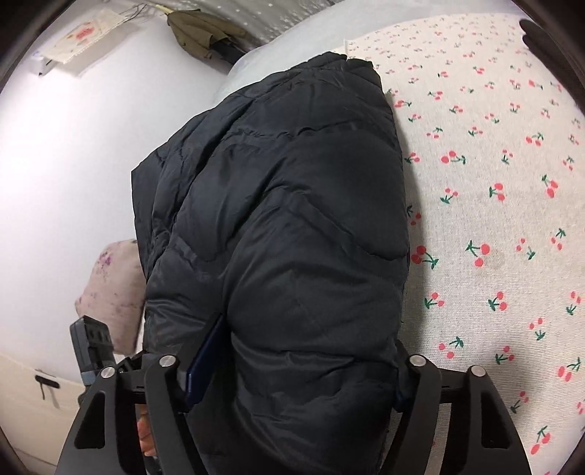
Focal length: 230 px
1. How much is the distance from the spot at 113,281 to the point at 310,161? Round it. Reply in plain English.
That's roughly 66 cm.
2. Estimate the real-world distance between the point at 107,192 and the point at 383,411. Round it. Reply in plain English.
163 cm
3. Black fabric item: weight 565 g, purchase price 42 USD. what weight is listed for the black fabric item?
565 g
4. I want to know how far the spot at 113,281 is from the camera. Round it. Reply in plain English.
The depth is 49 cm.
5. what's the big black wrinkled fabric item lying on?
It's lying on a pale sheet with a red floral print.
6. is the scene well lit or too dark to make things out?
well lit
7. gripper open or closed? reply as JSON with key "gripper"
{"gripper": "open"}
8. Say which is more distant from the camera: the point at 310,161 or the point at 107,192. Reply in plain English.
The point at 107,192 is farther.
